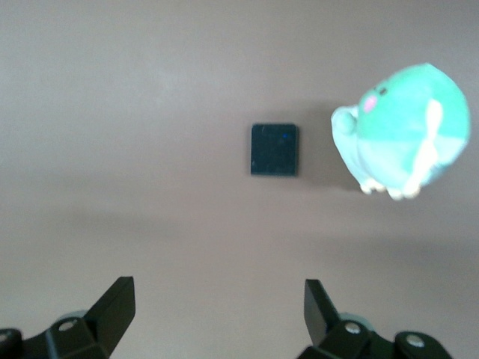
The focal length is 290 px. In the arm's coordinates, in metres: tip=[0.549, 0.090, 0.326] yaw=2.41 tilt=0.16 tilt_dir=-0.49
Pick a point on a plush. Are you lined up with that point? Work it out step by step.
Plush: at (406, 130)
Where the gripper would land: (263, 186)
Gap right in the image ~ 0.148 m
Gap up in the image ~ 0.087 m
Image right, in the arm's axes = (cos(yaw), sin(yaw)) = (cos(2.41), sin(2.41)) = (-0.744, 0.668)
Image up, in the arm's axes = (-sin(yaw), cos(yaw)) = (-0.668, -0.744)
Move = gap right * image right + gap up * image up = 0.148 * (-0.744, 0.668) + 0.087 * (-0.668, -0.744) = (-0.168, 0.034) m
Goal = tip + move = (0.549, 0.090) + (-0.168, 0.034) = (0.381, 0.124) m
Distance to move = sqrt((-0.168)**2 + 0.034**2) = 0.171 m
Lined up (within 0.02 m)? 0.171 >= 0.02, so no
